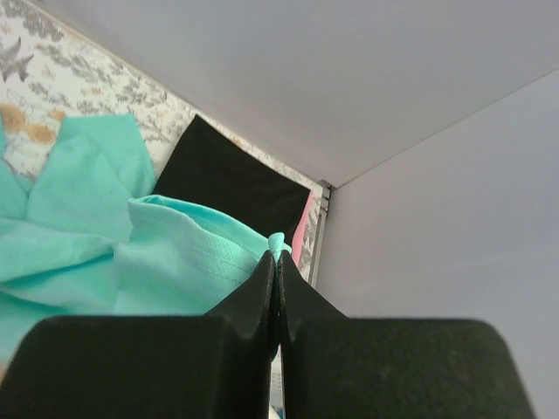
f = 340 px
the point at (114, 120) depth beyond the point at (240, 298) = 42 centimetres.
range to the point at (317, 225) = 70 centimetres.
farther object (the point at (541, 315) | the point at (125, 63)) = The point at (125, 63).
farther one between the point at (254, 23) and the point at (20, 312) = The point at (254, 23).
